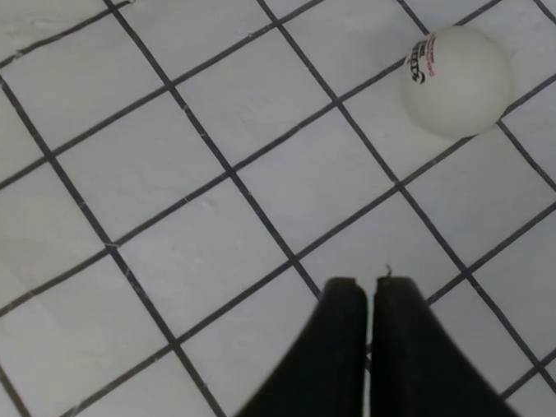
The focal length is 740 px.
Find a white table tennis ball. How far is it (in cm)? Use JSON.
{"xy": [456, 73], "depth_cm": 25.1}
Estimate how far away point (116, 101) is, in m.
0.27
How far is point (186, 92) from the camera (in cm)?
27.6
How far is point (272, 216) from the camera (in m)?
0.27
